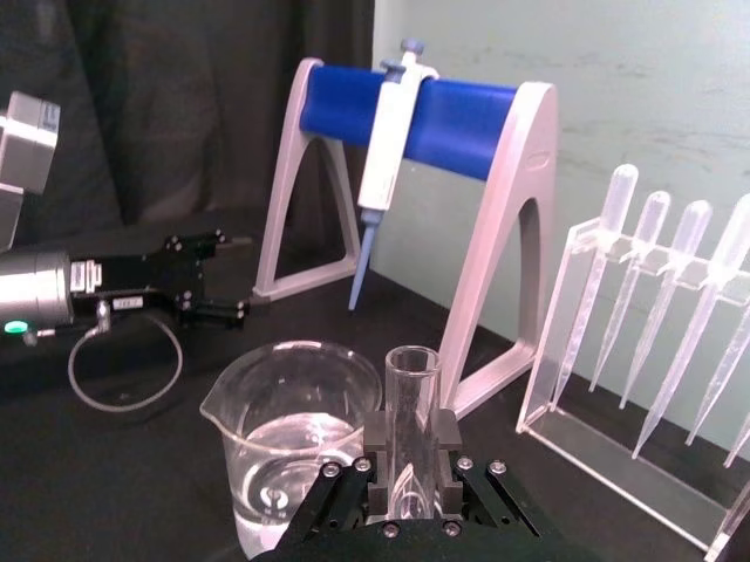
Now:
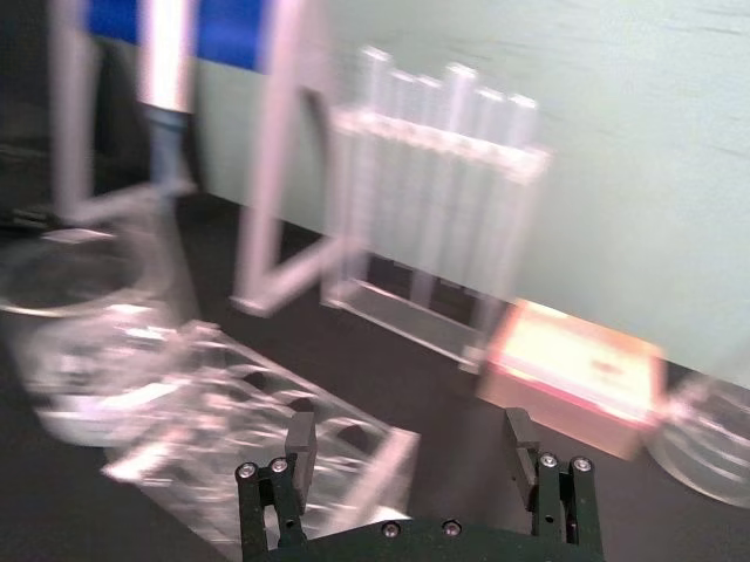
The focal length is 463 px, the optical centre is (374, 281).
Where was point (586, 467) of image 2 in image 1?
on the gripper
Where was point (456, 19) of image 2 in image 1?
[669, 109]
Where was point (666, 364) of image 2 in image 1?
out of view
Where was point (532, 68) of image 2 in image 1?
out of view
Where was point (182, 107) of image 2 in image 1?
[386, 206]
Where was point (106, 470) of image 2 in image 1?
out of view
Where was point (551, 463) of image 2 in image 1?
on the gripper
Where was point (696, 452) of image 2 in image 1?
out of view
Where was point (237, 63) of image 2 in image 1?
[451, 169]
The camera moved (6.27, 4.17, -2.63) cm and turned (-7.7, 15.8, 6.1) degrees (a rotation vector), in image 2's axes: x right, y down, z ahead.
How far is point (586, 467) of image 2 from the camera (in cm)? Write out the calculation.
Match in image 1: it moves with the camera, so can't triangulate
Estimated depth: about 13.4 cm
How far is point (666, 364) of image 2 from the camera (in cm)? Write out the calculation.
Match in image 1: out of view, so can't triangulate
Estimated depth: about 44.1 cm
